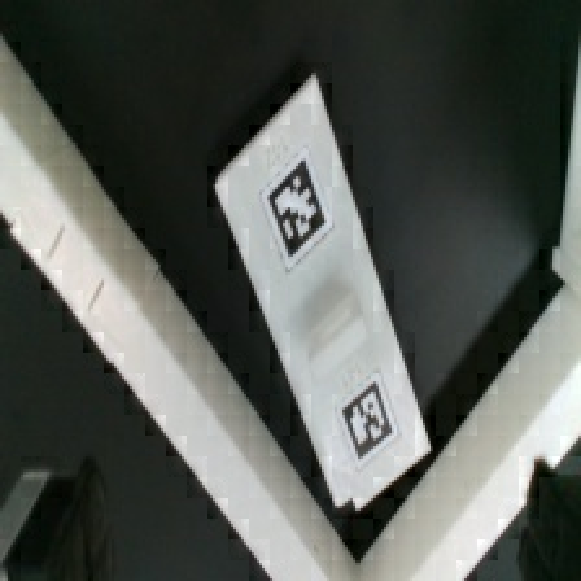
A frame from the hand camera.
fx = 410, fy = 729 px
the slim two-tag panel aperture needed - 5.5 cm
3D dist the thick white bar at (130, 312) to the slim two-tag panel at (325, 312) - 8.9 cm
